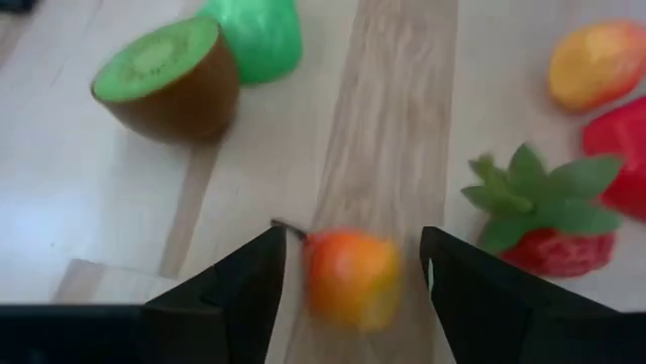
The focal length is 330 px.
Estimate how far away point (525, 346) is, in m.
0.059
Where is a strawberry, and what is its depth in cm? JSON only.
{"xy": [534, 222], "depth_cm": 8.9}
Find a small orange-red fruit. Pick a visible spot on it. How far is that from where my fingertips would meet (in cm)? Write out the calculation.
Where the fingertips would meet: at (355, 238), depth ≈ 10.9 cm
Small orange-red fruit: at (351, 278), depth ≈ 10.0 cm
Ahead = object depth - fingertip depth = 10.0 - 10.9 = -0.9 cm
Right of the fingertips ≈ -0.2 cm
Down from the fingertips ≈ 1.1 cm
Straight-line distance = √(ahead² + right² + down²) = √((-0.9)² + (-0.2)² + 1.1²) = 1.4 cm
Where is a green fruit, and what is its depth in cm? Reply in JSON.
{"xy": [252, 36], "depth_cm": 13.0}
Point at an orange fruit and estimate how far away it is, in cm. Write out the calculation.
Pixel: (596, 61)
Edges: (592, 24), (604, 104)
Apparent size = √((604 - 592)² + (104 - 24)²) = 81 px
Physical size ≈ 2.8 cm
Distance from the camera = focal length × physical size / apparent size = 330 × 2.8 / 81 = 11.4 cm
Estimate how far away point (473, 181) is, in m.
0.121
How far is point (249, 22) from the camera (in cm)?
13.0
